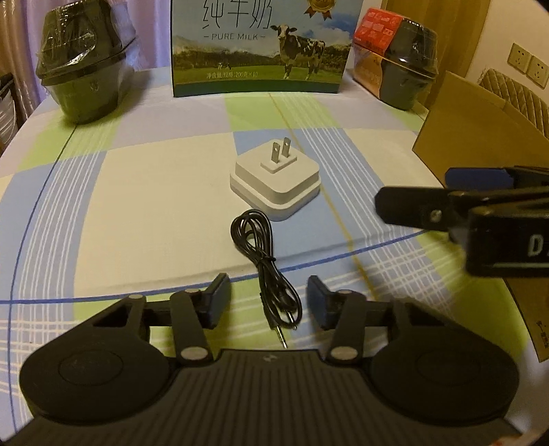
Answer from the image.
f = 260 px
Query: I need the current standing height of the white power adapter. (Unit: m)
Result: 0.037
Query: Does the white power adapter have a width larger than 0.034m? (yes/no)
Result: Yes
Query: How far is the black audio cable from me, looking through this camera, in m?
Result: 0.187
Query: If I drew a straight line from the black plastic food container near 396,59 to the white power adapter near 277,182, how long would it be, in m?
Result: 0.345
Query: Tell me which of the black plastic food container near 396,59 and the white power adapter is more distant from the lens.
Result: black plastic food container
